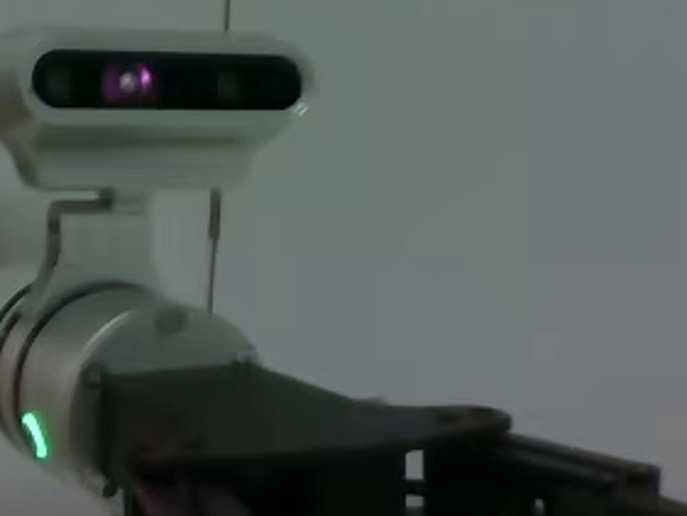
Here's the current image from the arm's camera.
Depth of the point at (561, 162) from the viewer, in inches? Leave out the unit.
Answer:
32.2
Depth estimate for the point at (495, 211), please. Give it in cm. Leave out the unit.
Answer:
81.9
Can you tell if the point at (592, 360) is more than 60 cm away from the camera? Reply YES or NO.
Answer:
YES
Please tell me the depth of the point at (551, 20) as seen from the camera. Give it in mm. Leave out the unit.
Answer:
800
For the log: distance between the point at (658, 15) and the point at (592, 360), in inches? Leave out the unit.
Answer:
7.6
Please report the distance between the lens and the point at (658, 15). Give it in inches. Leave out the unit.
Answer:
31.9
